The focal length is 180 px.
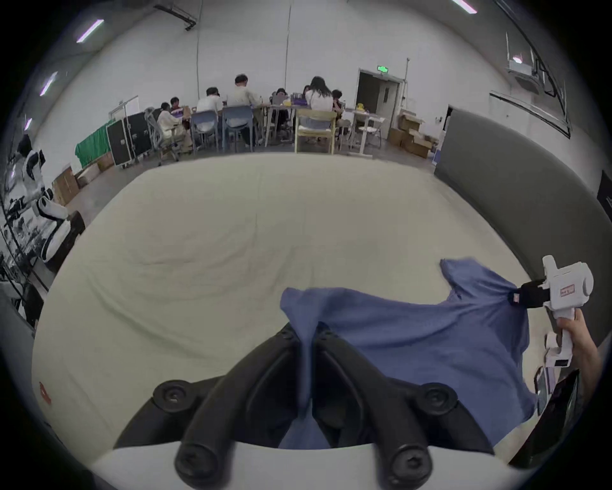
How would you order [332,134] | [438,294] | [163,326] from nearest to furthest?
[163,326], [438,294], [332,134]

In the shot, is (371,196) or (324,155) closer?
(371,196)

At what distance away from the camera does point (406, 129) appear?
4285 mm

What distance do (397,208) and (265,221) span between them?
0.440 m

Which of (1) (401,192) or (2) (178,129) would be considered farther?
(2) (178,129)

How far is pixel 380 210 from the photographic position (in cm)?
54.9

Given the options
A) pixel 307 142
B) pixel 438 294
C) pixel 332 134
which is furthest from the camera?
pixel 307 142

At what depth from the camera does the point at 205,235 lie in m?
0.413

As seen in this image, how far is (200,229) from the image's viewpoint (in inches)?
16.89

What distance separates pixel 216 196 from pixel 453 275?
746mm

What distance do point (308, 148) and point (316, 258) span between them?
10.167ft

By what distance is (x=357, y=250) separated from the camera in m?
0.409

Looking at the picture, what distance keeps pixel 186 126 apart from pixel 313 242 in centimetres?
399.9

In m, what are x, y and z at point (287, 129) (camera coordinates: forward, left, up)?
(3.614, 0.419, 2.674)

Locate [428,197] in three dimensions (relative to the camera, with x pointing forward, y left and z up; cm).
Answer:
(68.0, -55.1, 21.9)

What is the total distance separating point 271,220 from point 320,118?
2.232 meters

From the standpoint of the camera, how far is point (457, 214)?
60.4cm

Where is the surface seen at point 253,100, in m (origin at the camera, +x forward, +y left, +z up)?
(1.999, 0.760, 2.098)

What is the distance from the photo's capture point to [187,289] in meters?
0.301

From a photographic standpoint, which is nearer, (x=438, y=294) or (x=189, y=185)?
(x=438, y=294)

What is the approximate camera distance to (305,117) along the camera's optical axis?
205.9cm

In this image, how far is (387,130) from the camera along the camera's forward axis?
506.1cm

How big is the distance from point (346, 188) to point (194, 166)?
0.812 metres
